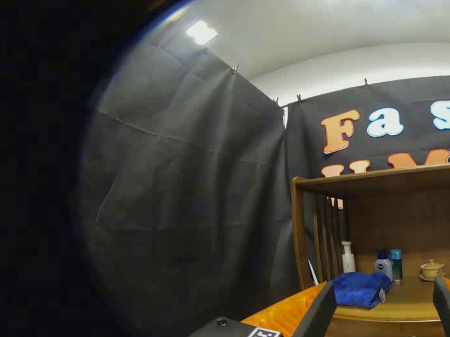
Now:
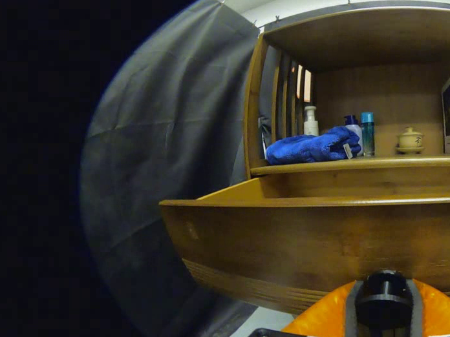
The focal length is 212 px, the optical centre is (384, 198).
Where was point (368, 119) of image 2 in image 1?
[396, 256]
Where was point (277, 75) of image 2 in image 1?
[316, 221]
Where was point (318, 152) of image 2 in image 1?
[361, 304]
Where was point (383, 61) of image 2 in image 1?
[408, 190]
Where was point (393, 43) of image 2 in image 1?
[416, 184]
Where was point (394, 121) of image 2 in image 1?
[418, 248]
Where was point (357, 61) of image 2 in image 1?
[385, 192]
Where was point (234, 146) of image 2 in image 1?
[273, 243]
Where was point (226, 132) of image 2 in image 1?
[266, 231]
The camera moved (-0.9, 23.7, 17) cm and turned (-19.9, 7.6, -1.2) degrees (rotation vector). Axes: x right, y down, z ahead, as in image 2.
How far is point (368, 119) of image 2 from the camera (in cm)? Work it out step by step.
Same point in image 1: (396, 256)
Lens distortion: too large to triangulate
Depth by eye ≈ 58.7 cm
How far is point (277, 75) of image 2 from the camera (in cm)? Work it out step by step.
Same point in image 1: (316, 221)
Lens distortion: too large to triangulate
Depth by eye ≈ 40.5 cm
